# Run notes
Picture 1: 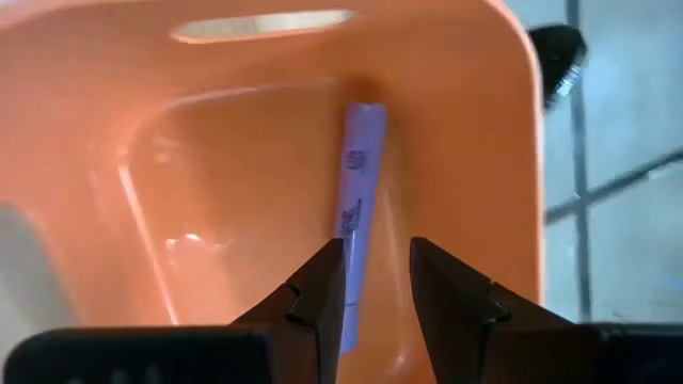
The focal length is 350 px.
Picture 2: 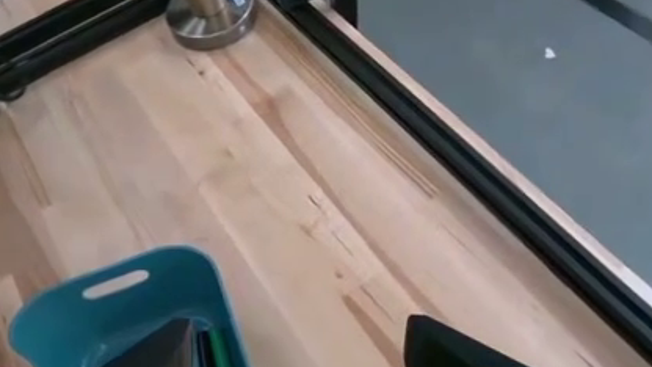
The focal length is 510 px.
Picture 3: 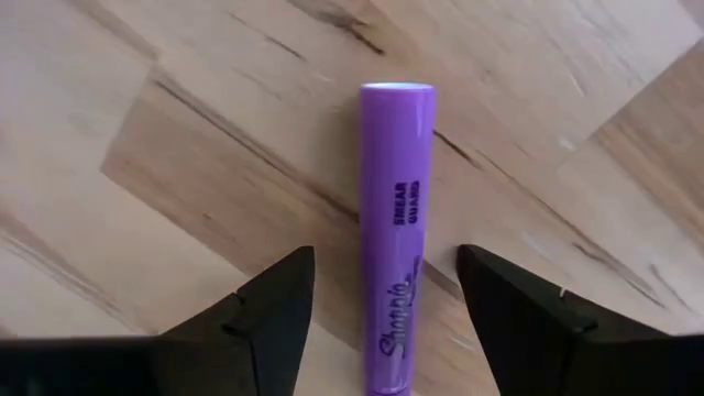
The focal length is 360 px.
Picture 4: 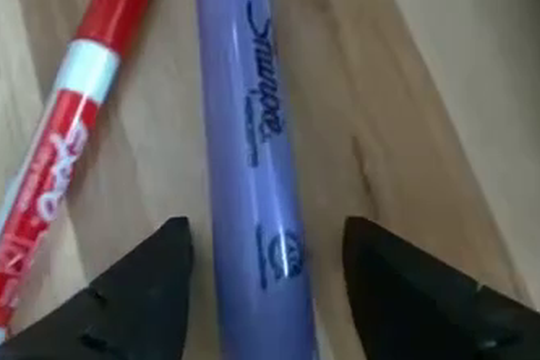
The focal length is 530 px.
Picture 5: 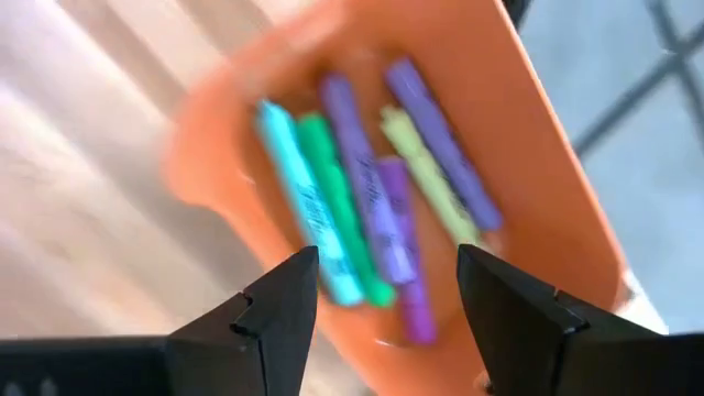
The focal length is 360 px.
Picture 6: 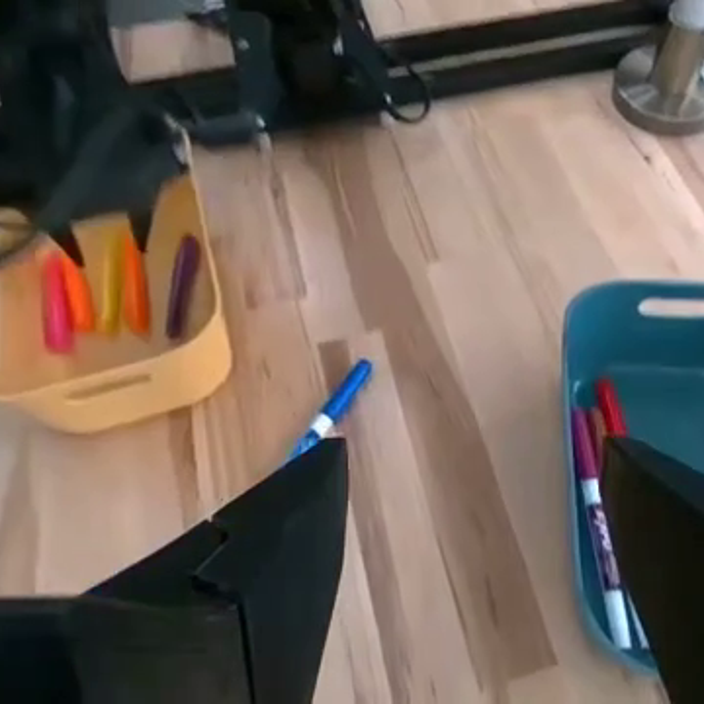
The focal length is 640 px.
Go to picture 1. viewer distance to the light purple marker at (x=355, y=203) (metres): 0.156
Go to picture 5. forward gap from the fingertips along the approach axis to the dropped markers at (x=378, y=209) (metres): 0.089
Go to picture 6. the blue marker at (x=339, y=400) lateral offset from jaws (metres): 0.064 left
